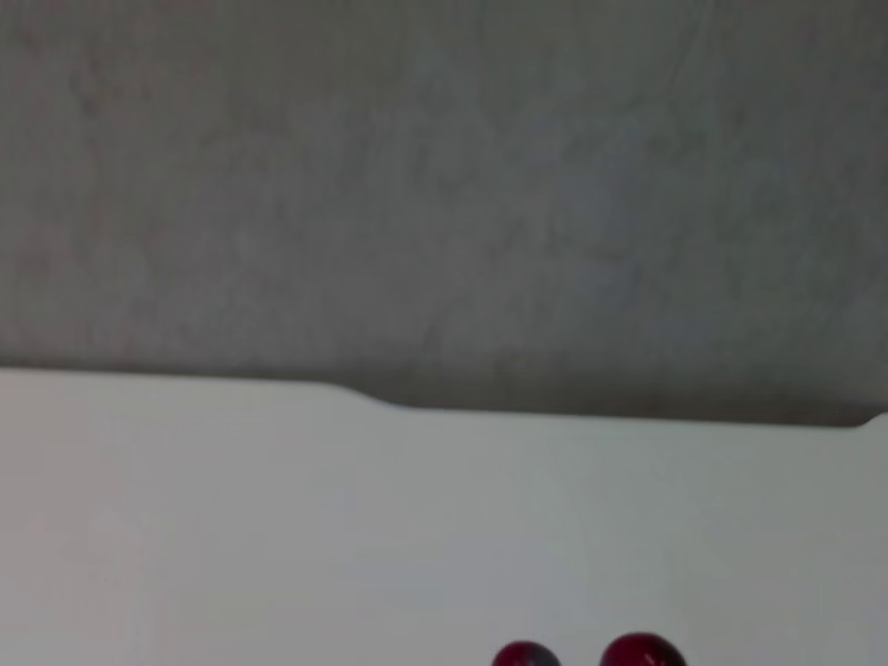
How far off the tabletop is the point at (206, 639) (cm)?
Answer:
0.0 centimetres
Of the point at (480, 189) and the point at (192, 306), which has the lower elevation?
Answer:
the point at (192, 306)
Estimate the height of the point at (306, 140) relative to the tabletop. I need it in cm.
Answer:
15.8 centimetres
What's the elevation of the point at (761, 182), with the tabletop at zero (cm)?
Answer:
16.2 centimetres
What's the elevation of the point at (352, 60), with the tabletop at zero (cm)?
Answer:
20.3 centimetres
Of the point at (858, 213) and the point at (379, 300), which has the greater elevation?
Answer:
the point at (858, 213)
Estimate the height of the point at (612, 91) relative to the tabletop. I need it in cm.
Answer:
20.4 centimetres
